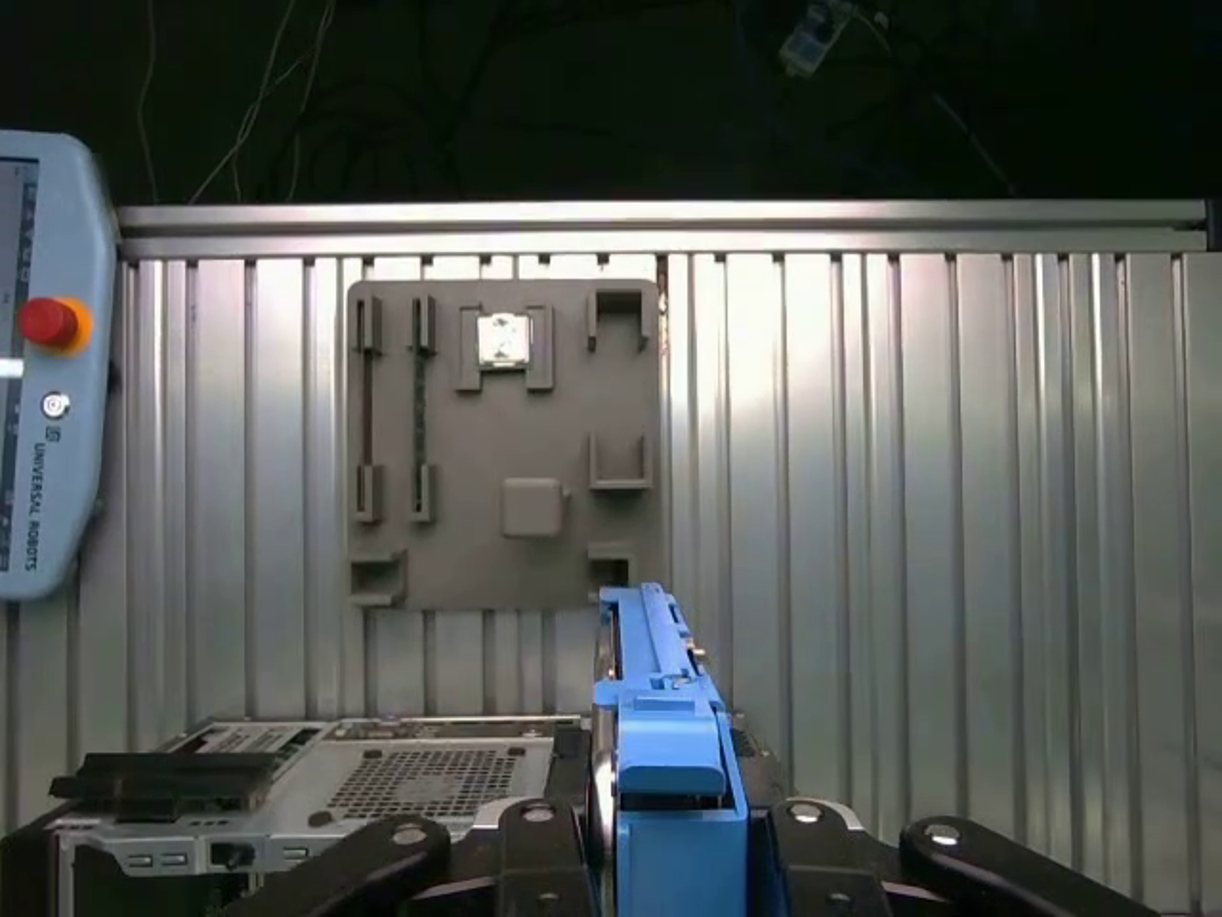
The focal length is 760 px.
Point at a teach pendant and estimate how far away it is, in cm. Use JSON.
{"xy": [39, 383], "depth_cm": 46.9}
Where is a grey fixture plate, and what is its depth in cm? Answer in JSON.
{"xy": [506, 449], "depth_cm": 50.1}
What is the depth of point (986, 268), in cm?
51.9
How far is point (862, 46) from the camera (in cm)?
136.5
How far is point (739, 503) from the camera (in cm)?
51.2
